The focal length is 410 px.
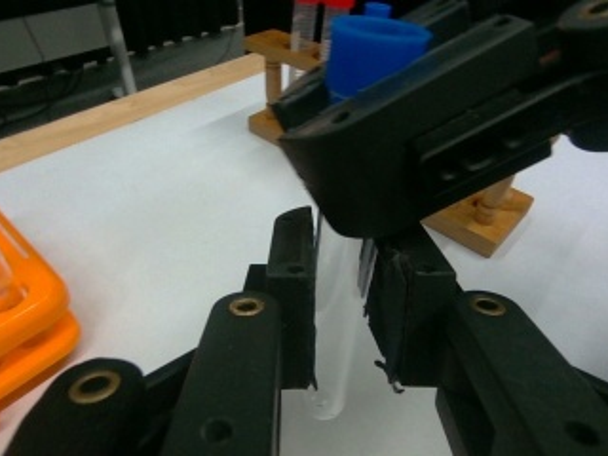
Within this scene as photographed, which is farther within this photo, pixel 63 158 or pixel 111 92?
pixel 111 92

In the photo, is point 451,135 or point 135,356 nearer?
point 451,135

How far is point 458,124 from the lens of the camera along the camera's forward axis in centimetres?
6.7

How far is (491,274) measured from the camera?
10.43 inches

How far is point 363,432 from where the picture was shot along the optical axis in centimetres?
19.0

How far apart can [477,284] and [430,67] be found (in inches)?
8.60

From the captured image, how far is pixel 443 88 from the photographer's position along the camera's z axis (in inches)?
2.56

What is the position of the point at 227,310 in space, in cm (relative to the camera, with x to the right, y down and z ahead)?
(-1.3, 1.4, 6.9)

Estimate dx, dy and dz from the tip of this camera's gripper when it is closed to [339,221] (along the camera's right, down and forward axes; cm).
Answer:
(-0.3, -0.9, -3.4)

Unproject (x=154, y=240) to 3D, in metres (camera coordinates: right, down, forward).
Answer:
(-0.101, 0.008, 0.280)

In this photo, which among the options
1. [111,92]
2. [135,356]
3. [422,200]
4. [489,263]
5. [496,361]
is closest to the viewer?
[496,361]

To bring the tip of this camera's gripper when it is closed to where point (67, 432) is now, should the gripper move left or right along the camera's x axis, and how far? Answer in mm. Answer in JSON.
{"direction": "left", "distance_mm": 38}

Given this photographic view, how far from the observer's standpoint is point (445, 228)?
28.6 cm

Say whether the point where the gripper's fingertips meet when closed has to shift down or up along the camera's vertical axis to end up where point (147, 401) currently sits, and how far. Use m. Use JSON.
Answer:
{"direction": "down", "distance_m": 0.018}

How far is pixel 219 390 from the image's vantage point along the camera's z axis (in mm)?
53

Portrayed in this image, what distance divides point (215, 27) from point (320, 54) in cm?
237.2

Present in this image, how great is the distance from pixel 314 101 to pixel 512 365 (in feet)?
0.19

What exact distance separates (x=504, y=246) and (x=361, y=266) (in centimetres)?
24.0

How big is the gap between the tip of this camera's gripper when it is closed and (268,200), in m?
0.21

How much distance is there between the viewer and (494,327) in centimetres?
6.3

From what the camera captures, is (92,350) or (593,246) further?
(593,246)

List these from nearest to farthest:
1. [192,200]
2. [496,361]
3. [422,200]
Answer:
[496,361], [422,200], [192,200]

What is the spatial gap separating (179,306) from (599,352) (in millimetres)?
237

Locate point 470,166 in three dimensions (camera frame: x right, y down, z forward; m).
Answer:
(0.028, -0.010, 0.069)

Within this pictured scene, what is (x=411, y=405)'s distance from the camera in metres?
0.20

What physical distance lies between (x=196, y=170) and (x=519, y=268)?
0.828 ft

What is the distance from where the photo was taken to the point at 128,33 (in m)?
2.04
